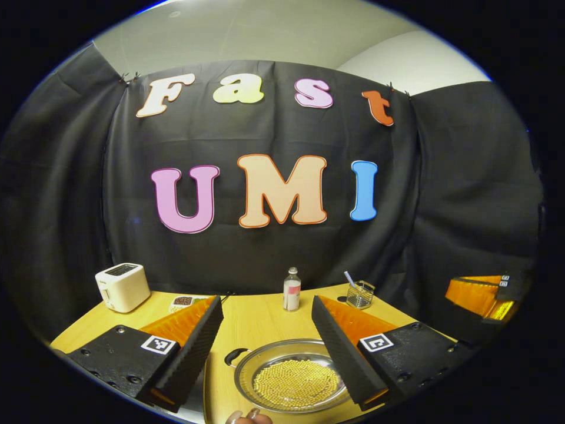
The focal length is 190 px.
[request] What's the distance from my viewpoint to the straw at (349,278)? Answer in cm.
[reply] 61.1 cm
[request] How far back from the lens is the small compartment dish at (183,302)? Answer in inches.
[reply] 21.6 in
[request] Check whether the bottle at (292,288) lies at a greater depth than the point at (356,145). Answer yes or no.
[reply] no
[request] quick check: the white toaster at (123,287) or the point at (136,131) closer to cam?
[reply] the white toaster at (123,287)
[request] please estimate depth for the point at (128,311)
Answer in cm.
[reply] 40.0 cm
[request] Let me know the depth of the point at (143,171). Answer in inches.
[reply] 25.3 in
